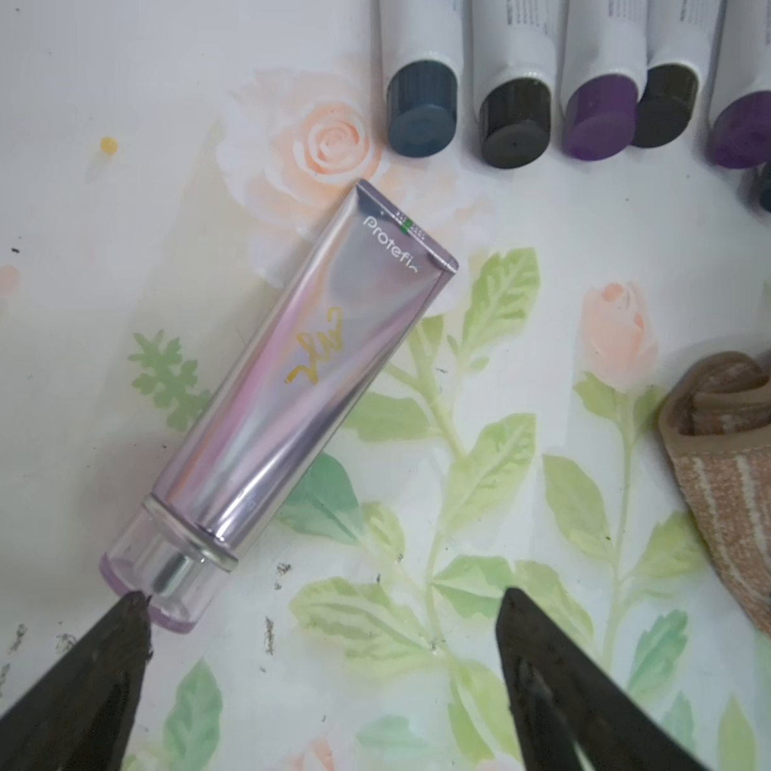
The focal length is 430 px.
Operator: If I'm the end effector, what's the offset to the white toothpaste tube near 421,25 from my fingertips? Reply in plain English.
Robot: 1.3 in to the right, 4.9 in up and 5.4 in forward.
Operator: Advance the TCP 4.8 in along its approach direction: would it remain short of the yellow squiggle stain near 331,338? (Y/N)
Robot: N
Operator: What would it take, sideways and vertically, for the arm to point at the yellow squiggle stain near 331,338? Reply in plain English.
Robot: Correction is 0.0 in to the left and 1.2 in up.
